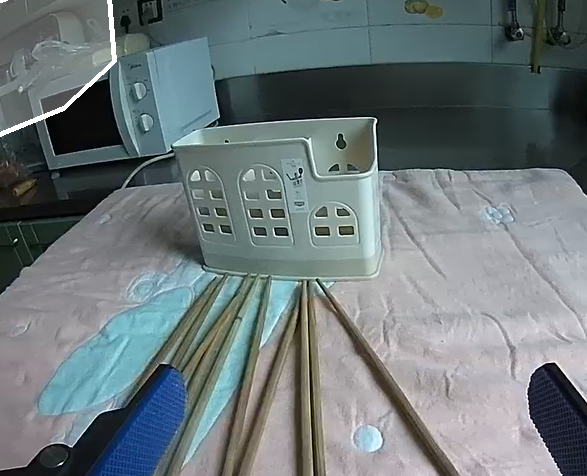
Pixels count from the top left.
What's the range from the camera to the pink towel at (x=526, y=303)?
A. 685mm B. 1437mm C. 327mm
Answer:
C.
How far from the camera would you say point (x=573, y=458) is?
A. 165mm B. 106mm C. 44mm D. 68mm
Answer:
D.
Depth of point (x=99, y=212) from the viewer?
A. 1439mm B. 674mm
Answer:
B.
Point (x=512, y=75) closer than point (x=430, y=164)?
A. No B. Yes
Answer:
A.
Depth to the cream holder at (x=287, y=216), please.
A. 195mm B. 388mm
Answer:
B.
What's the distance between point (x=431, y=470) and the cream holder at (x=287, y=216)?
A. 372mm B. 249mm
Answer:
B.
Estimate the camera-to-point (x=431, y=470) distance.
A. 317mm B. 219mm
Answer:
B.
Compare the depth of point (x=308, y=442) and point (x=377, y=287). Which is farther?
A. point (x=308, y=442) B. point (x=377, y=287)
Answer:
B.
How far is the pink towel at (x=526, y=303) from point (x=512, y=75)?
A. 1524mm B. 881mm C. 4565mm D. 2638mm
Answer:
B.
